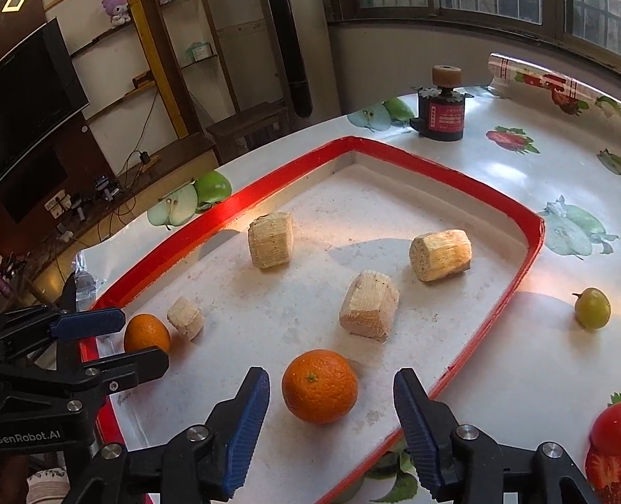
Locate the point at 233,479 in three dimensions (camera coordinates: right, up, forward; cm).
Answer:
(-2.1, -5.7, 6.1)

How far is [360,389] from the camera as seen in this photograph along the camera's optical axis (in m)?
0.145

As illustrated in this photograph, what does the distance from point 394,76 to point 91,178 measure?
1957 mm

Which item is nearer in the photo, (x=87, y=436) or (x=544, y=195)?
(x=87, y=436)

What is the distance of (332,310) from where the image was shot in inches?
7.23

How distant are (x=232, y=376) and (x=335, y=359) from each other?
0.070 metres

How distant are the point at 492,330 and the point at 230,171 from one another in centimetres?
28.3

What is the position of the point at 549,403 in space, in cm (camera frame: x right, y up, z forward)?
(13.1, -7.8, 11.2)

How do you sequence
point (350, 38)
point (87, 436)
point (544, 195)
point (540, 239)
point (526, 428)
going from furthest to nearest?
point (350, 38), point (544, 195), point (540, 239), point (526, 428), point (87, 436)

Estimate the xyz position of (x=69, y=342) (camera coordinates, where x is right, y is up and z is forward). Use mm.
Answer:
(-192, -62, 176)

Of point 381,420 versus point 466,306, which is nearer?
point 381,420

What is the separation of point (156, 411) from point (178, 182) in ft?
5.468

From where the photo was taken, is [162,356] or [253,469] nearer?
[253,469]

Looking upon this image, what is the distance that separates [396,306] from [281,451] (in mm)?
102

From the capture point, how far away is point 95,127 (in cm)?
145.4

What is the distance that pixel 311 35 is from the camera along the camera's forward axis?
1.507 meters

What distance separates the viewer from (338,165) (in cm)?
29.8

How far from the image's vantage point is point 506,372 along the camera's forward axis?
13.3cm

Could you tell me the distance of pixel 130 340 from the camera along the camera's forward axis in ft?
0.522

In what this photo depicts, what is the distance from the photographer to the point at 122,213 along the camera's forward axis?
4.758 ft

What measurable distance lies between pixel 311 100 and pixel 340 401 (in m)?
1.967

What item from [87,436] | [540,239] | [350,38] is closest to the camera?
[87,436]

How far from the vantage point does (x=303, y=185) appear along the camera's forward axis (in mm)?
282
